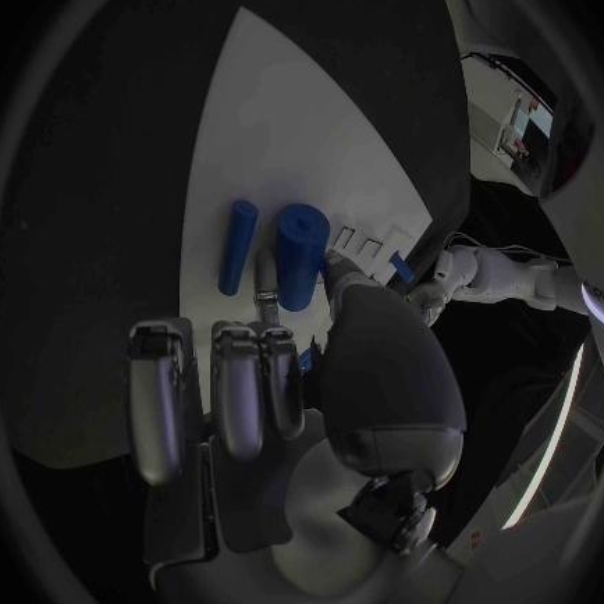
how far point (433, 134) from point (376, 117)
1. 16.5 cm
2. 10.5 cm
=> 2.
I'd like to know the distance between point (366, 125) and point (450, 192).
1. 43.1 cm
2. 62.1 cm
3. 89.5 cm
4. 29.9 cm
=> 4.
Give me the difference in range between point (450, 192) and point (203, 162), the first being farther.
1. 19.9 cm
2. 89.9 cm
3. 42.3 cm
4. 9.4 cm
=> 1.
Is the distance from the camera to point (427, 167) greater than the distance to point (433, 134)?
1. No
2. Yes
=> 2.
